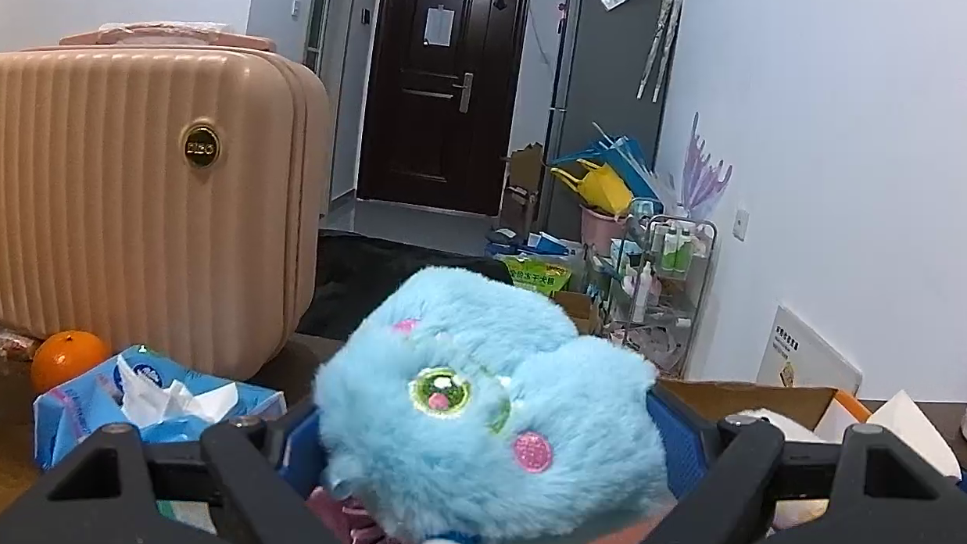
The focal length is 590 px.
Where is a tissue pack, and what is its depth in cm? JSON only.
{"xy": [78, 406], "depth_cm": 25.3}
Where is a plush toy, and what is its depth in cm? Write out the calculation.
Position in the image: (474, 420)
Edge pixels: (320, 413), (645, 403)
Size in pixels = √((645 - 320)² + (413 - 403)²) = 325 px
Actual size ≈ 7.1 cm
Distance from the camera = focal length · actual size / size in pixels = 590 · 7.1 / 325 = 12.9 cm
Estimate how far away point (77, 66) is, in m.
0.309
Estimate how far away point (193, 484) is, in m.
0.086
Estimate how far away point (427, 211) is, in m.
4.785
